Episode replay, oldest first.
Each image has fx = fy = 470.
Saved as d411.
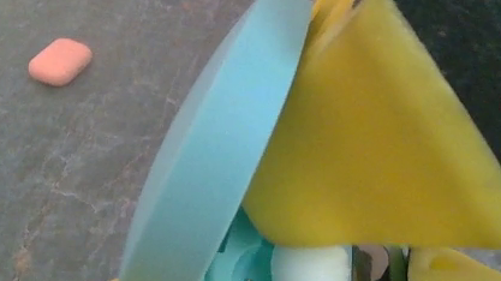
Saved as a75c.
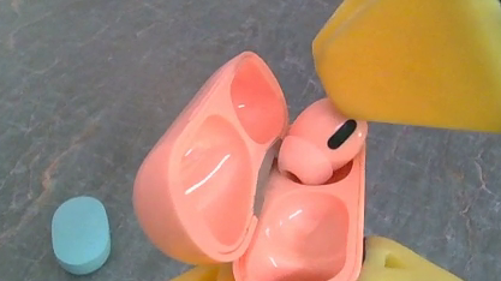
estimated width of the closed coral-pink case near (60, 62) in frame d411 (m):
0.060
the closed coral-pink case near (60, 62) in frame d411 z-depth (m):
0.475
